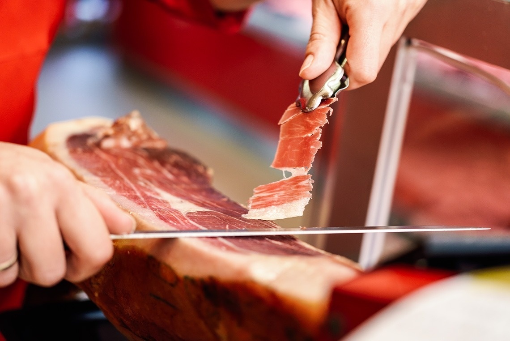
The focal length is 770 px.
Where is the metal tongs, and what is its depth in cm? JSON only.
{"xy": [325, 79], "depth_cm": 56.8}
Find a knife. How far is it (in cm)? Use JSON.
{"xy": [286, 232], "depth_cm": 51.2}
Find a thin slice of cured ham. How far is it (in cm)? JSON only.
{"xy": [292, 163], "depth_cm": 56.0}
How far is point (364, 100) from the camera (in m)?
0.735
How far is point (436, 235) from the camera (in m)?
0.536
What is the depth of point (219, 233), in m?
0.499
